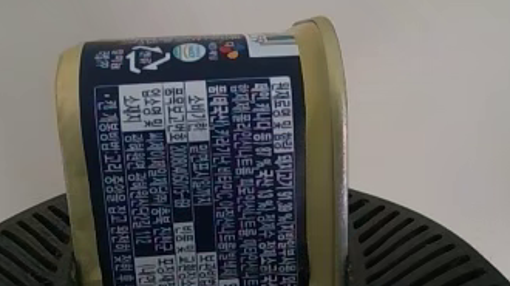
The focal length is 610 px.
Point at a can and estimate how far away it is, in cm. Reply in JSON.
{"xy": [204, 152], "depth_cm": 9.6}
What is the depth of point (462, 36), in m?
0.261
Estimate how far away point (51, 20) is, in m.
0.215
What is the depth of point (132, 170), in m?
0.096
